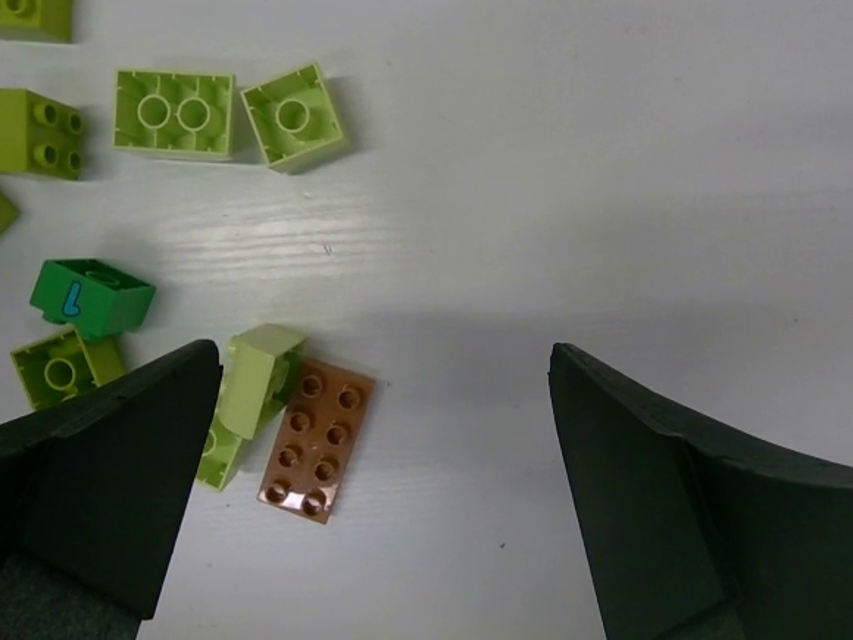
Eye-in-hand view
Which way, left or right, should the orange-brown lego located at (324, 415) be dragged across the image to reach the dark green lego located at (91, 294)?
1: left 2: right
1

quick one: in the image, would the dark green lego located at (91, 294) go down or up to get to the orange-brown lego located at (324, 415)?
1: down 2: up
1

